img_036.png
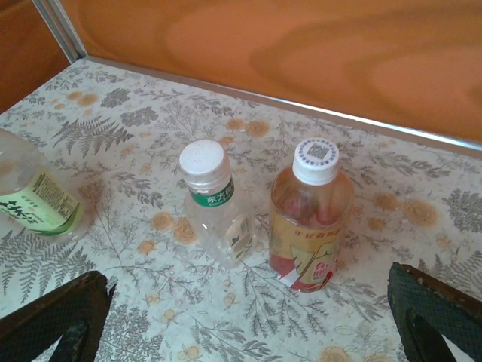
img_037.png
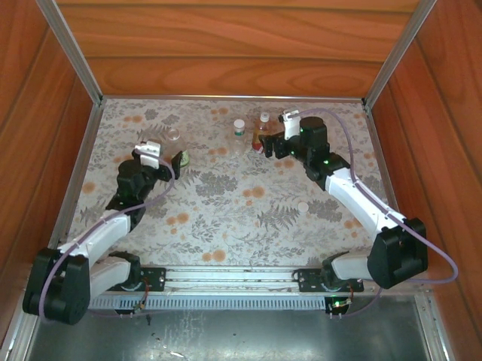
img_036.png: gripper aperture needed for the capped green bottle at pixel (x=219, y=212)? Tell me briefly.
Around 2.4 inches, I'd say.

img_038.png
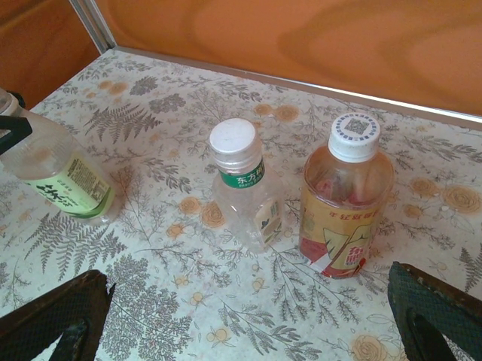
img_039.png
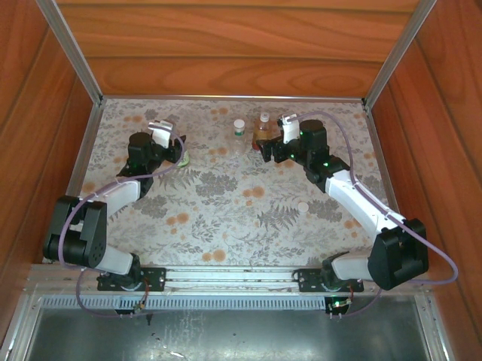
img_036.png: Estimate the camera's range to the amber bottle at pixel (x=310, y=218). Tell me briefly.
About 8.3 inches from the camera.

